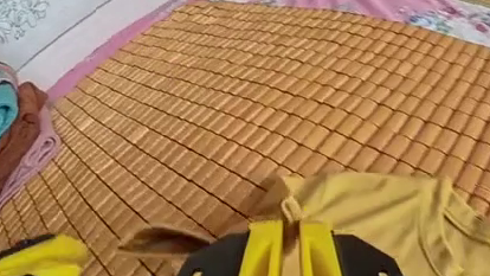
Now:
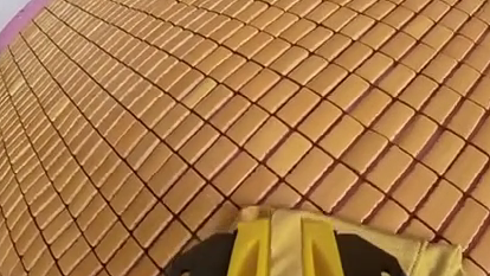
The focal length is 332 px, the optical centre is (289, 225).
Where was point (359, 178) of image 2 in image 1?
[380, 154]
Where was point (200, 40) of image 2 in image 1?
[254, 86]
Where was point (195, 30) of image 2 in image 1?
[250, 79]
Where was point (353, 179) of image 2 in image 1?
[376, 155]
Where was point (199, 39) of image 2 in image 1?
[253, 86]
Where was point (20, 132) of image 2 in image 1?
[100, 153]
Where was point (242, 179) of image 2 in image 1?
[303, 162]
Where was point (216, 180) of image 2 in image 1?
[285, 164]
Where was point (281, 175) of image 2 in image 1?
[329, 158]
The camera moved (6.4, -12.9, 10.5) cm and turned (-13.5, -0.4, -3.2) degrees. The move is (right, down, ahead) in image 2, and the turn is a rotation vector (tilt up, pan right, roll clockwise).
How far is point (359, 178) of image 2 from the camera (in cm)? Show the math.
Match in image 1: (380, 154)
Lens distortion: small
Without the rotation = (380, 154) rotated by (13.5, 0.4, 3.2) degrees = (397, 72)
Disparity in y = 72 - 178 = -106 px
Pixels from centre = 72 - 225 = -153 px
Depth = (focal length * move down - pixels from centre * move ahead) / disparity = (332 * (-12.9) - (-153) * 10.5) / (-106) = (-4282.8 - (-1606.5)) / (-106) = -2676.3 / (-106) = 25.2 cm
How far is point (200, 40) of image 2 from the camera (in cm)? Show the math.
Match in image 1: (254, 86)
Lens distortion: too large to triangulate
Estimated depth ≈ 33.4 cm
